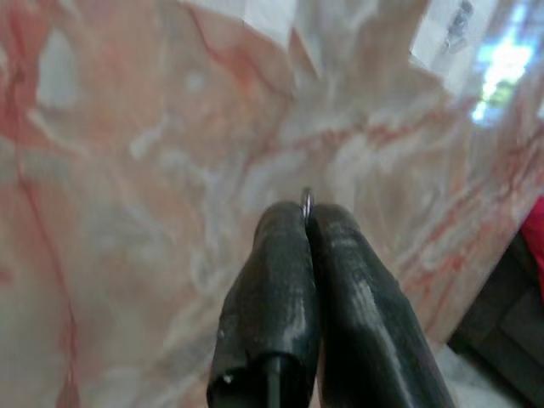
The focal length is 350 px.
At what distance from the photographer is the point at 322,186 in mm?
291

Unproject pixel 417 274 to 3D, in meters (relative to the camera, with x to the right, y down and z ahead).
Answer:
(0.222, 0.113, 0.516)

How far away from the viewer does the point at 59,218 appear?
182 mm

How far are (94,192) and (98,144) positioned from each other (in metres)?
0.028

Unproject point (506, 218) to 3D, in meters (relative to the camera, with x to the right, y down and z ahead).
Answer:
(0.419, 0.034, 0.604)

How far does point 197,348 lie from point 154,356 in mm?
40

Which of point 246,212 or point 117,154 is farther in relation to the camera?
point 246,212

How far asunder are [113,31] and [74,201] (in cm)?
8.9

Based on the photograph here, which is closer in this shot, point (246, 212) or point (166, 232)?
point (166, 232)

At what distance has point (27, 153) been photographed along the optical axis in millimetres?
160

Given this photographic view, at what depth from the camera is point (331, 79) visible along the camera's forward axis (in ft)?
0.781

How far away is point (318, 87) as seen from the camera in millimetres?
235

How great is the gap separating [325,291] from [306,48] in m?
0.189

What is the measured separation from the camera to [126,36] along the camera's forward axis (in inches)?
6.24

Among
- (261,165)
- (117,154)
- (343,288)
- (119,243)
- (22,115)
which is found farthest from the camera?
(261,165)

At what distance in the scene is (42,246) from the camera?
0.605 feet

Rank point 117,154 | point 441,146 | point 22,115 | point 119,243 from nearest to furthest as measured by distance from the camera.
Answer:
point 22,115 → point 117,154 → point 119,243 → point 441,146

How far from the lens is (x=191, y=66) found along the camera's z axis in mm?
182

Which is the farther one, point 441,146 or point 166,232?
point 441,146

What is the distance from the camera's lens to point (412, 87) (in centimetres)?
29.0

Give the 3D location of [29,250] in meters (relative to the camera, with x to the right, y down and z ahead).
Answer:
(-0.129, 0.027, 0.182)

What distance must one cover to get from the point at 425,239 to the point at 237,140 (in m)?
0.349

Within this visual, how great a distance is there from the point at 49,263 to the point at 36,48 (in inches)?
4.45
